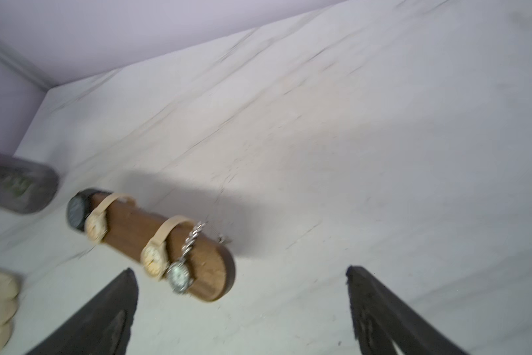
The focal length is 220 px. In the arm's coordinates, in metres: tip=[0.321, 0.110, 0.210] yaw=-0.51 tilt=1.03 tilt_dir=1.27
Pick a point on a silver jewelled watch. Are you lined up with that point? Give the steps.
Silver jewelled watch: pixel (179, 275)
Spot straight below the gripper: (297, 289)
Gap right in the image ≈ -0.102 m
Gap up in the image ≈ 0.009 m
Image right, in the arm's axes = (cos(yaw), sin(yaw)) = (cos(-0.51), sin(-0.51)) = (0.873, -0.488)
Image up, in the arm's axes = (-sin(yaw), cos(yaw)) = (0.488, 0.873)
Move = gap right × image right + gap up × image up = -0.102 × (0.873, -0.488) + 0.009 × (0.488, 0.873) = (-0.085, 0.058) m
Goal = tip + move = (0.321, 0.110) + (-0.085, 0.058) = (0.236, 0.168) m
Distance to move = √((-0.085)² + 0.058²) = 0.103 m
Lined up (within 0.02 m)? 0.103 ≥ 0.02, so no
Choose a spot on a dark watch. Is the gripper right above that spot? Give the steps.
Dark watch: pixel (80, 207)
Spot straight below the gripper: (297, 289)
Gap right in the image ≈ -0.259 m
Gap up in the image ≈ 0.086 m
Image right, in the arm's axes = (cos(yaw), sin(yaw)) = (cos(-0.51), sin(-0.51)) = (0.873, -0.488)
Image up, in the arm's axes = (-sin(yaw), cos(yaw)) = (0.488, 0.873)
Move = gap right × image right + gap up × image up = -0.259 × (0.873, -0.488) + 0.086 × (0.488, 0.873) = (-0.184, 0.201) m
Goal = tip + move = (0.321, 0.110) + (-0.184, 0.201) = (0.137, 0.311) m
Distance to move = √((-0.184)² + 0.201²) = 0.273 m
Lined up (within 0.02 m)? 0.273 ≥ 0.02, so no
